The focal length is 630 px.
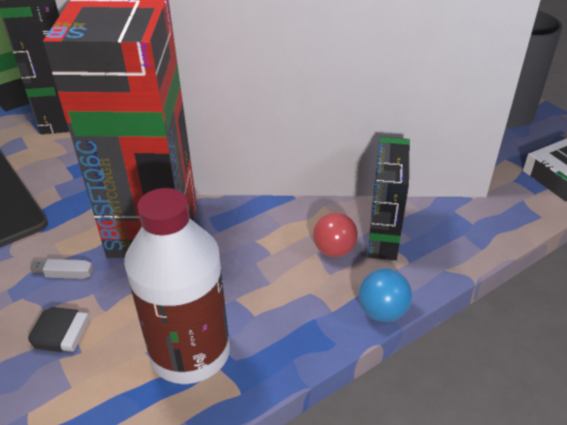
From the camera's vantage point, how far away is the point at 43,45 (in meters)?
0.645

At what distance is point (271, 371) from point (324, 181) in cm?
21.5

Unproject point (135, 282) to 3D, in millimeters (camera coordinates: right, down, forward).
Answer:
(-94, 45, 401)

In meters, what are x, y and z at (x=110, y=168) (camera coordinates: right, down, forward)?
(-0.135, -0.034, 0.497)

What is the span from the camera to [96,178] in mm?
504

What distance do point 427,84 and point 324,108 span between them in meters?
0.093

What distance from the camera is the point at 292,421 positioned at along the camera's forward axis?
1197 mm

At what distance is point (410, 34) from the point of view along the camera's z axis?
1.683 feet

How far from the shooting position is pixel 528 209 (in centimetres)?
60.8

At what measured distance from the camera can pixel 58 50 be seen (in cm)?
43.3

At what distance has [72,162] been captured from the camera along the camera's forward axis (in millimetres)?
672

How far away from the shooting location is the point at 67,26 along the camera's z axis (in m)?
0.443

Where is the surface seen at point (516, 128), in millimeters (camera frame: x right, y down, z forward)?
(269, -98, 716)

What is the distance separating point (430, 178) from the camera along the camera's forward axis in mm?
609

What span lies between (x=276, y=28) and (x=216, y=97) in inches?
3.29
